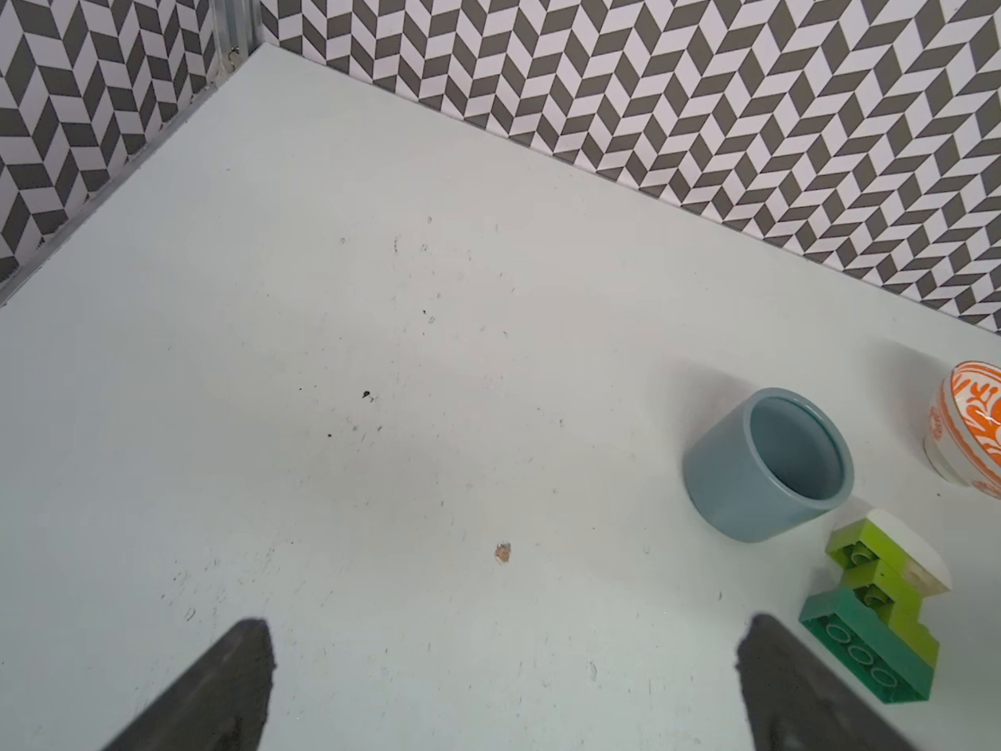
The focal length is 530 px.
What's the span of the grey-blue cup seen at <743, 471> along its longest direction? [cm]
9.9 cm, roughly.
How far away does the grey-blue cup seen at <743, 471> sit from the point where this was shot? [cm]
Somewhere near 32.6 cm.
